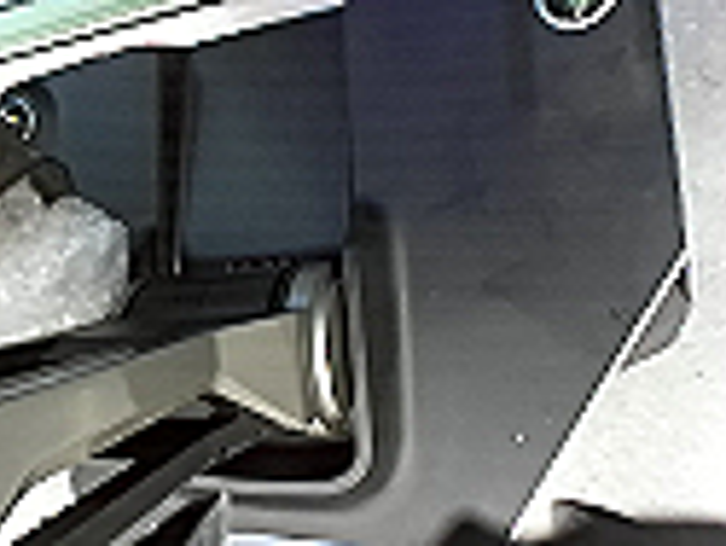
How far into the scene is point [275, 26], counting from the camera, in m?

~0.480 m

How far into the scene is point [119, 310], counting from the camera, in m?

~0.375 m

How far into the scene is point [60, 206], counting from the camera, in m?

~0.331 m

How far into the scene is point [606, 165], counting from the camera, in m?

~0.378 m

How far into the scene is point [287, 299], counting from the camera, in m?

~0.350 m

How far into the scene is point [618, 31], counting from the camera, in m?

~0.373 m

